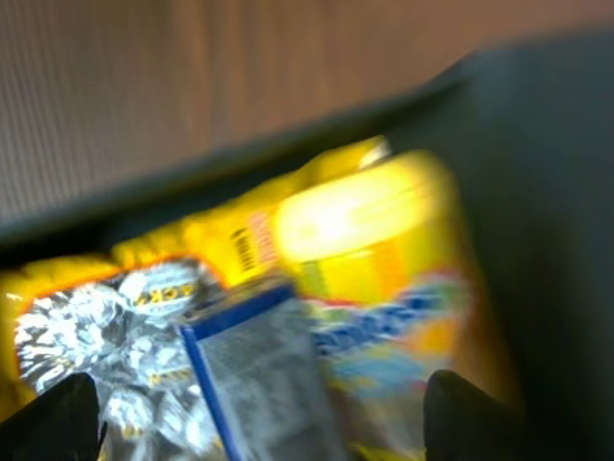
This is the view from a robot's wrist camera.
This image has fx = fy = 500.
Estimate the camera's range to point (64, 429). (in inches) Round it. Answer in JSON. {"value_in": 3}
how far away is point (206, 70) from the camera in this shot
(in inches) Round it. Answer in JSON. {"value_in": 8}
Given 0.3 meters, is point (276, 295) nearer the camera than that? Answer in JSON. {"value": true}
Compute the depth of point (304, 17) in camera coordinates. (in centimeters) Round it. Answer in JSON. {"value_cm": 21}
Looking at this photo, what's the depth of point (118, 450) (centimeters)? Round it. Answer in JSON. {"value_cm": 16}
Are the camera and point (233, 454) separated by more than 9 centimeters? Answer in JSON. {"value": true}
